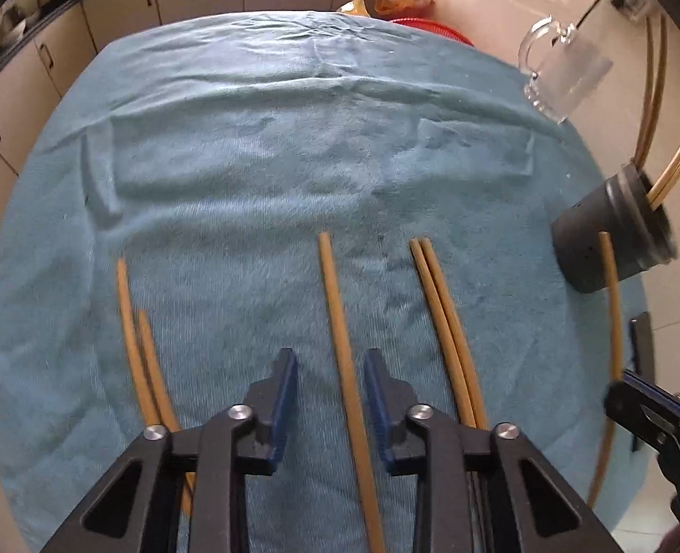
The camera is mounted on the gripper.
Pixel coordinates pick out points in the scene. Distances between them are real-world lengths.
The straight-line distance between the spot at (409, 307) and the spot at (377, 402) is 67 mm.
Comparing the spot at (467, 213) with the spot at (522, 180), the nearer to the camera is the spot at (467, 213).
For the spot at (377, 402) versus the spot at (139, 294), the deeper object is the spot at (139, 294).
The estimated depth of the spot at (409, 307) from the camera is 147 mm.
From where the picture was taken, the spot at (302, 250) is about 146 mm away.
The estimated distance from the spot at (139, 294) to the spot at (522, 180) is 292 mm.
